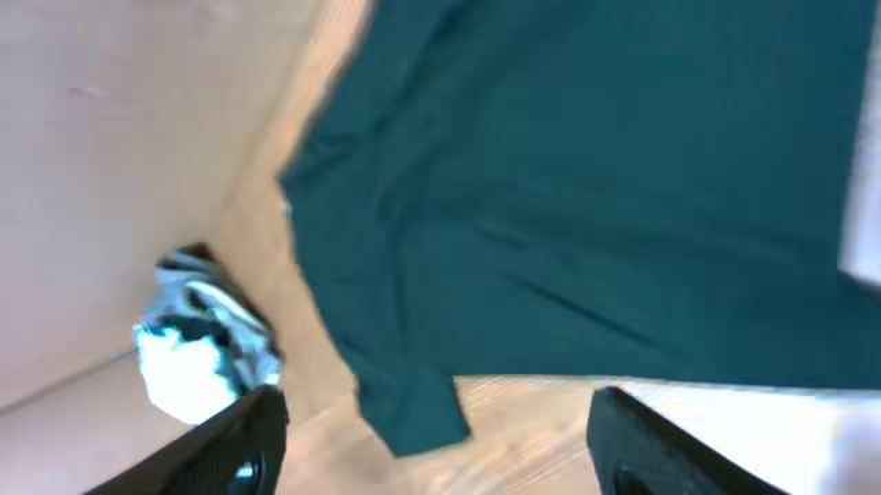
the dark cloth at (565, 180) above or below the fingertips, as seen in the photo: Above.
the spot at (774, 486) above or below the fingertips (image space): Below.
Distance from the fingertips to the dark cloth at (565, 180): 340 mm.
